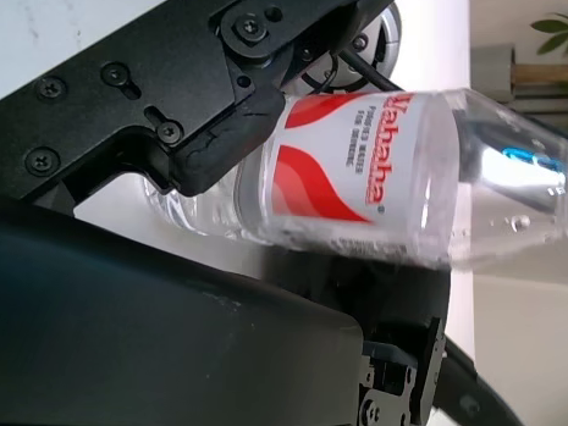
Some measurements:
Input: Which of the bottle seen at (x=418, y=189) and pixel (x=153, y=79) is at the greater distance from the camera? Reply in plain English.
Output: The bottle seen at (x=418, y=189) is deeper.
Input: Is pixel (x=287, y=263) or pixel (x=479, y=220) the nearer one? Reply in plain English.
Output: Pixel (x=479, y=220) is closer.
Input: the depth at pixel (x=330, y=116) in cm? Reply in plain English.
Output: I'd say 14.2cm.
Input: Figure out whether pixel (x=3, y=0) or pixel (x=16, y=103) is nearer the camera. Reply in plain English.
Output: Pixel (x=16, y=103) is closer.
Input: Estimate how far the bottle seen at (x=418, y=189) lies from pixel (x=3, y=0) in the physical scene. Use cm. Reply in plain English.
Output: Roughly 13.0cm in a straight line.
Input: What's the distance from my viewpoint to pixel (x=316, y=158) in cm? Reply in plain English.
Output: I'd say 13.9cm.
